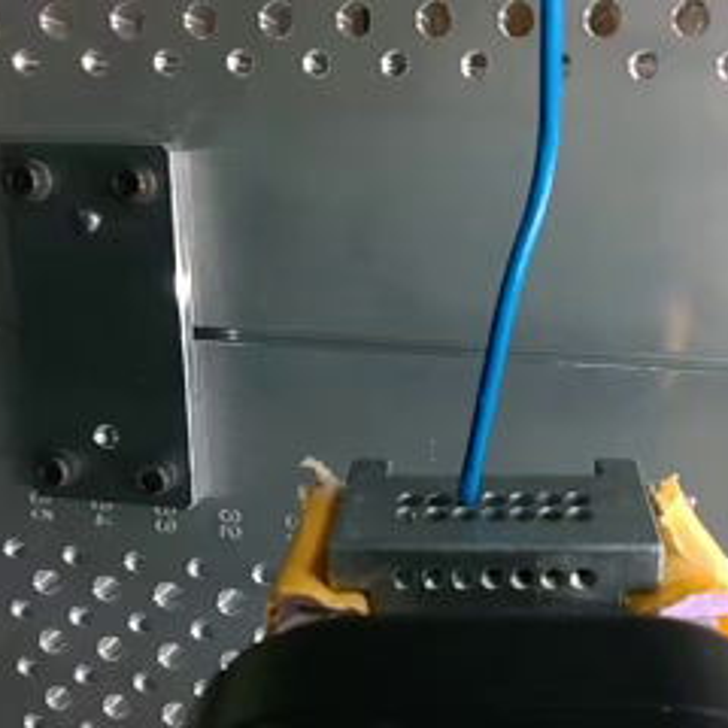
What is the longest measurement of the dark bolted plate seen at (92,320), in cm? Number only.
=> 9.8
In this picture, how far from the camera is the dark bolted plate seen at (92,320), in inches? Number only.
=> 9.9
